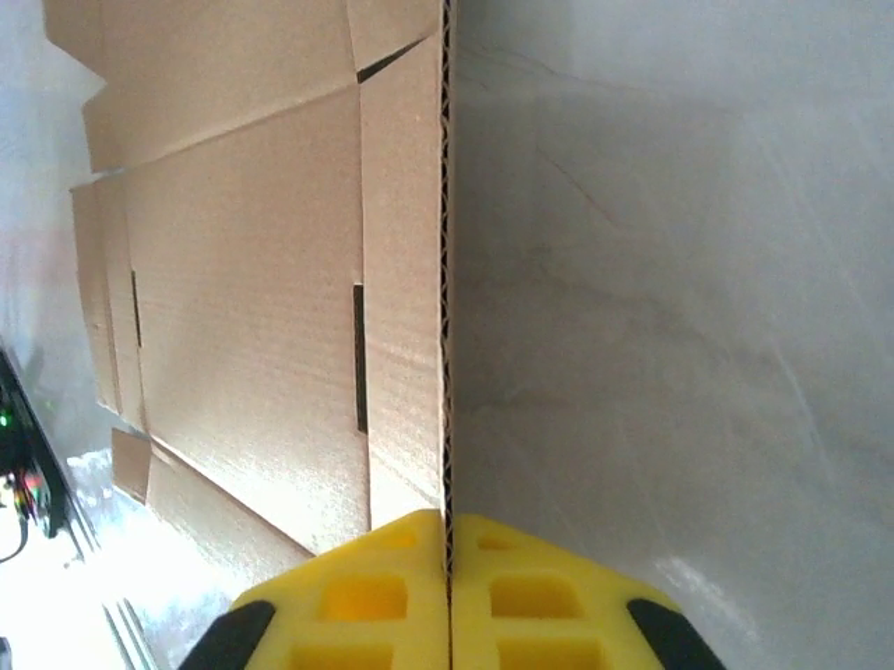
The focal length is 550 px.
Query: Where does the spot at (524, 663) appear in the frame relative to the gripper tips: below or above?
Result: In the frame, the spot at (524, 663) is below the gripper tips.
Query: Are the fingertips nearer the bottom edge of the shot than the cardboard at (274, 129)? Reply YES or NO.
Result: YES.
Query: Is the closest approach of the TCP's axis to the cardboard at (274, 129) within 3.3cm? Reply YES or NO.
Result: NO
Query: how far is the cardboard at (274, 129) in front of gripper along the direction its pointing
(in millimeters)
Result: It's 117mm.
